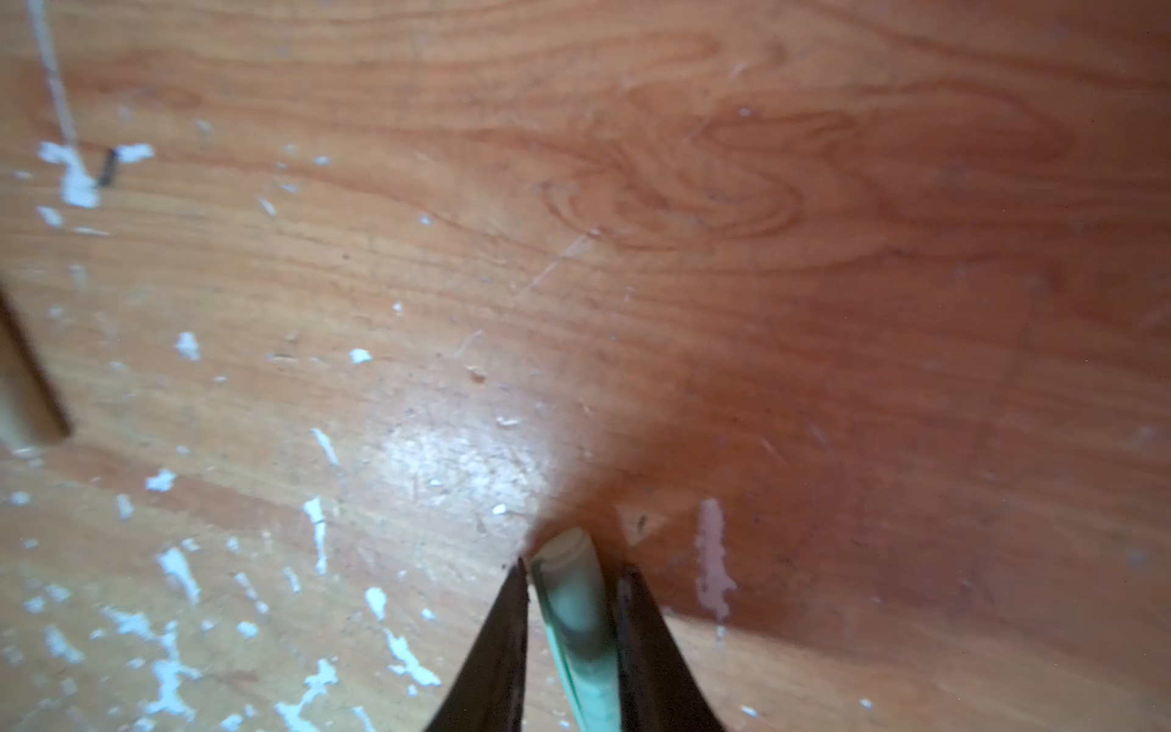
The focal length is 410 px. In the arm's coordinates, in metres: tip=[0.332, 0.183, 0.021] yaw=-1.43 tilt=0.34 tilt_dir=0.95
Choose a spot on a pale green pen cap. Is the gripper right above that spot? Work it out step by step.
Pale green pen cap: at (571, 589)
Going straight down, the gripper lands at: (567, 588)
Error right in the picture ≈ 0.003 m
Error up in the picture ≈ 0.005 m
Picture right, in the arm's axes = (cos(yaw), sin(yaw)) = (cos(-1.43), sin(-1.43)) = (0.140, -0.990)
Picture up, in the arm's axes = (-sin(yaw), cos(yaw)) = (0.990, 0.140)
Move = error right × picture right + error up × picture up = 0.003 × (0.140, -0.990) + 0.005 × (0.990, 0.140) = (0.005, -0.002) m
New position = tip + move = (0.332, 0.183) + (0.005, -0.002) = (0.337, 0.181) m
Distance to move = √(0.005² + (-0.002)²) = 0.005 m
Lined up (within 0.02 m)? 0.005 < 0.02, so yes
